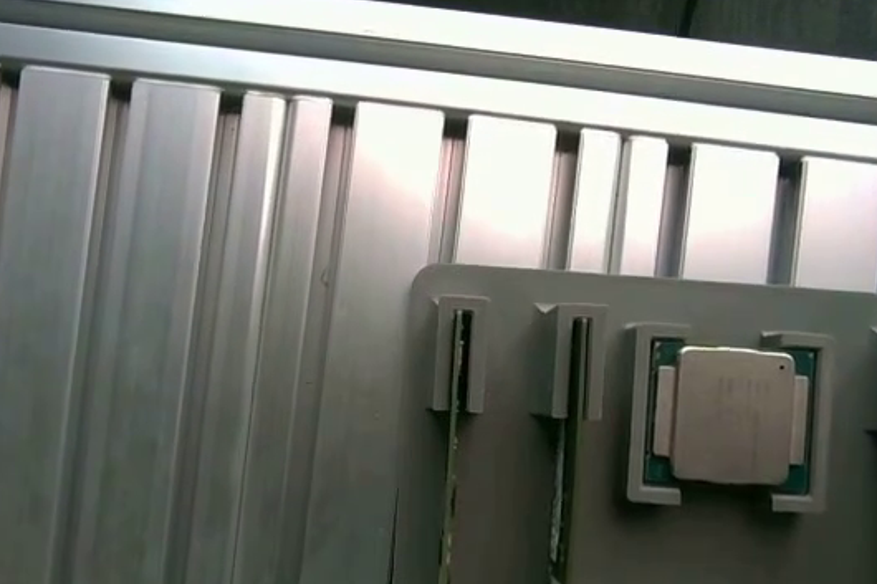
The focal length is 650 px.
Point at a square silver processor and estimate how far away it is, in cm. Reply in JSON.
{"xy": [733, 402], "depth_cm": 20.6}
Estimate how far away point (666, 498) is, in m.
0.208
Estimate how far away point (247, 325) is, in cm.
22.6
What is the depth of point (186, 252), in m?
0.226
